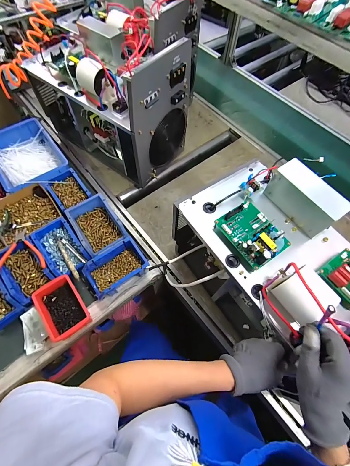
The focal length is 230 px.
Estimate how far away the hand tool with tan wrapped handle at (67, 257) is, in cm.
64.5
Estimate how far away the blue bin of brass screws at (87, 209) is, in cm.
68.6
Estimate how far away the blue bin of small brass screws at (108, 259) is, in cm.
63.2
